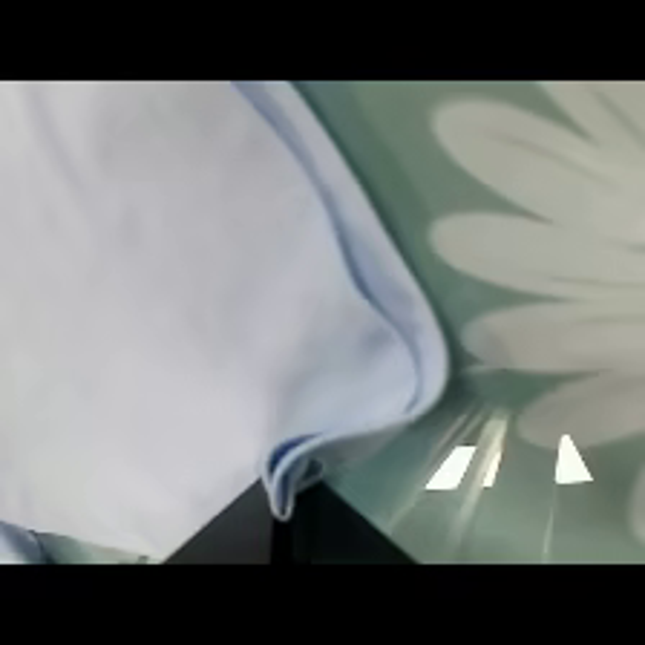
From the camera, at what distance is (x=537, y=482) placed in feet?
0.540

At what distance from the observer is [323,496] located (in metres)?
0.168

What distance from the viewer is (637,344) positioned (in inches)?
5.05

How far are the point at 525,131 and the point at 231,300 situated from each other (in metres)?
0.101

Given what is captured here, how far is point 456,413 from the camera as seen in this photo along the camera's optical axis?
168 millimetres

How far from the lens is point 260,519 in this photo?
0.153 meters

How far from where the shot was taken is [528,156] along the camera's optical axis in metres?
0.122

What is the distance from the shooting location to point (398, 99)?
0.432ft

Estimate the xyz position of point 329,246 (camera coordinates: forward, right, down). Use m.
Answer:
(0.164, 0.012, -0.028)

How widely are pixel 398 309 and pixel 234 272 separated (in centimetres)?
5.3

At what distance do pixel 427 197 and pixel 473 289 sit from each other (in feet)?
0.075

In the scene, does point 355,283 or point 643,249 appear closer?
point 643,249

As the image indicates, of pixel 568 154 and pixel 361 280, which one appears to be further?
pixel 361 280

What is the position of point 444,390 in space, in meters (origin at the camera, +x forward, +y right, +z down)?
(0.166, 0.041, 0.008)

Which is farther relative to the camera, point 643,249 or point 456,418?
point 456,418

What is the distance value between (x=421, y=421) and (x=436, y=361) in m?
0.022

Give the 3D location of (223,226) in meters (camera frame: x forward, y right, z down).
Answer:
(0.184, -0.016, -0.037)

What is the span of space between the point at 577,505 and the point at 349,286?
0.077 m

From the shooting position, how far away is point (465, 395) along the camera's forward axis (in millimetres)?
163

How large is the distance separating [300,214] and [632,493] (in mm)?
101

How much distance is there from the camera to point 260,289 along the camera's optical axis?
18.8 centimetres
